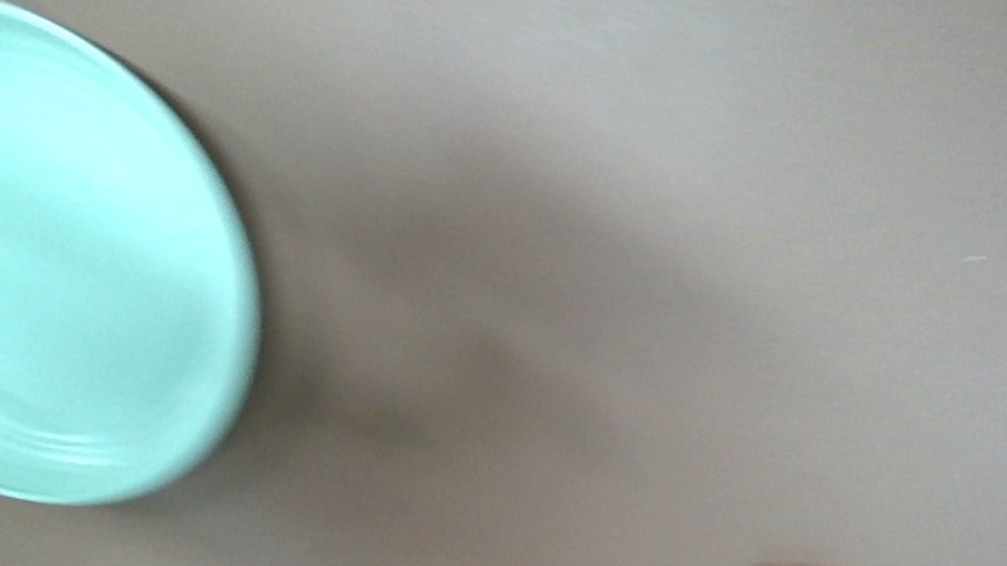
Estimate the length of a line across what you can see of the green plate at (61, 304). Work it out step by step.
Real size ~ 18.9 cm
Edge pixels: (60, 26), (60, 501)
Apparent size = 501 - 26 = 475 px
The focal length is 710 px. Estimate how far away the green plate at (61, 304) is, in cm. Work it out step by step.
Distance = focal length * real size / apparent size = 710 * 18.9 / 475 = 28.3 cm
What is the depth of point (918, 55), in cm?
23.8
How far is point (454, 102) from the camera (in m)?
0.257
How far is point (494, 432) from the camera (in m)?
0.305
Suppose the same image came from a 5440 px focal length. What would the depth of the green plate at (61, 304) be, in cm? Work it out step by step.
Distance = focal length * real size / apparent size = 5440 * 18.9 / 475 = 216.5 cm
